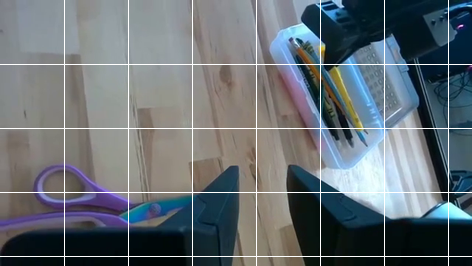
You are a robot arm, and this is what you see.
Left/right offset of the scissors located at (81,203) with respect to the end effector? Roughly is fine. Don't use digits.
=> Six inches to the left.
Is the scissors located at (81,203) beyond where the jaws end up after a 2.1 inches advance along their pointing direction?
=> Yep.
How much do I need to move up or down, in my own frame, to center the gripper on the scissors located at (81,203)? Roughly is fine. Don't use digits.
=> Three inches down.
